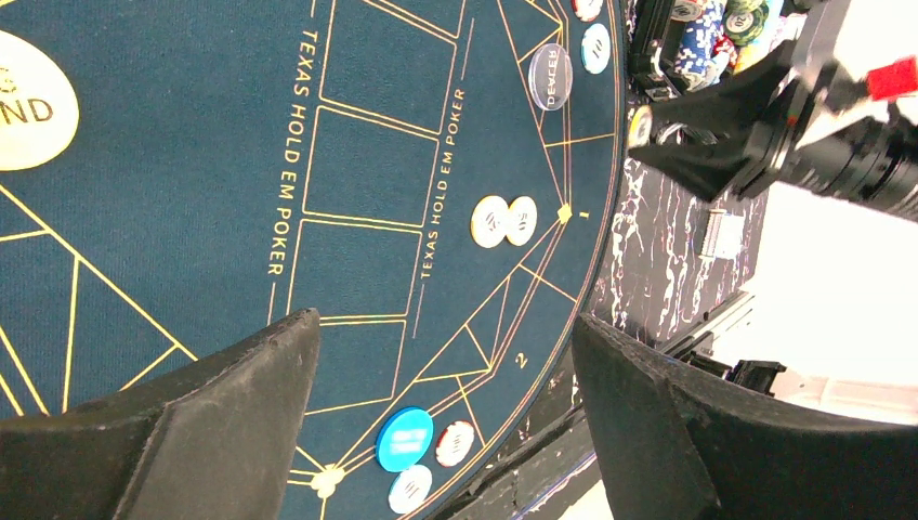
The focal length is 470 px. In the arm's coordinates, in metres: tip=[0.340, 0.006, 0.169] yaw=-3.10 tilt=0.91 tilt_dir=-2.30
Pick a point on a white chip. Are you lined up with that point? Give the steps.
White chip: pixel (412, 484)
Going straight down, the gripper lands at: (266, 242)
Offset right in the picture ~ 0.095 m
Offset up in the picture ~ -0.211 m
Picture right, in the arm's axes = (cos(yaw), sin(yaw)) = (cos(-3.10), sin(-3.10)) = (-0.999, -0.042)
Picture up, in the arm's axes = (-sin(yaw), cos(yaw)) = (0.042, -0.999)
Move = offset right * picture right + offset up * picture up = 0.095 * (-0.999, -0.042) + (-0.211) * (0.042, -0.999) = (-0.104, 0.207) m
Target = tip + move = (0.340, 0.006) + (-0.104, 0.207) = (0.236, 0.213) m
Distance to move = sqrt((-0.104)**2 + 0.207**2) = 0.232 m
Lined up (within 0.02 m)? 0.232 >= 0.02, so no
